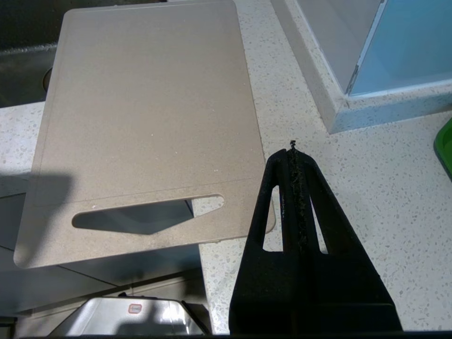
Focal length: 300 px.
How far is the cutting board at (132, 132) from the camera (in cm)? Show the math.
True span ~ 25.1 cm
Opposite edges: (37, 139), (257, 123)
Span in the image = sqrt((257 - 37)**2 + (139 - 123)**2) = 221 px
Distance from the camera = focal length * true span / span in the image = 300 * 25.1 / 221 = 34.1 cm
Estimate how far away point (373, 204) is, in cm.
30.9
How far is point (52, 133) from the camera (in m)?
0.346
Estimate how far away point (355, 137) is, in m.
0.348
